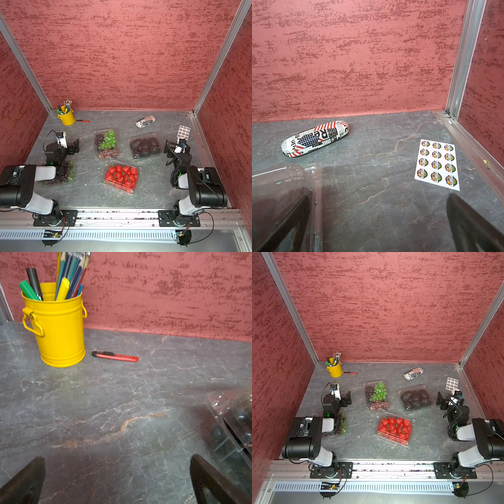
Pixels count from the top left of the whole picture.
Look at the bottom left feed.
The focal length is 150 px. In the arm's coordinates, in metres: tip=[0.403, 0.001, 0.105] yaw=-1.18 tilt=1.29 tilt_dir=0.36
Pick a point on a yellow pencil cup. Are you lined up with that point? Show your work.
Yellow pencil cup: pixel (56, 324)
Where the gripper would land if lowered straight down: (109, 497)
Error right in the image ≈ -0.095 m
Error up in the image ≈ 0.194 m
Image right, in the arm's axes = (cos(yaw), sin(yaw)) = (cos(-1.18), sin(-1.18)) = (0.381, -0.925)
Image up, in the arm's axes = (-sin(yaw), cos(yaw)) = (0.925, 0.381)
Move = error right × image right + error up × image up = -0.095 × (0.381, -0.925) + 0.194 × (0.925, 0.381) = (0.143, 0.162) m
Goal = tip + move = (0.403, 0.001) + (0.143, 0.162) = (0.546, 0.163) m
Distance to move = √(0.143² + 0.162²) = 0.216 m
Lined up (within 0.02 m)? 0.216 ≥ 0.02, so no
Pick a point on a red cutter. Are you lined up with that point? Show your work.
Red cutter: pixel (114, 356)
Where the gripper would land if lowered straight down: (109, 497)
Error right in the image ≈ 0.003 m
Error up in the image ≈ 0.232 m
Image right, in the arm's axes = (cos(yaw), sin(yaw)) = (cos(-1.18), sin(-1.18)) = (0.381, -0.925)
Image up, in the arm's axes = (-sin(yaw), cos(yaw)) = (0.925, 0.381)
Move = error right × image right + error up × image up = 0.003 × (0.381, -0.925) + 0.232 × (0.925, 0.381) = (0.216, 0.086) m
Goal = tip + move = (0.403, 0.001) + (0.216, 0.086) = (0.619, 0.087) m
Distance to move = √(0.216² + 0.086²) = 0.232 m
Lined up (within 0.02 m)? 0.232 ≥ 0.02, so no
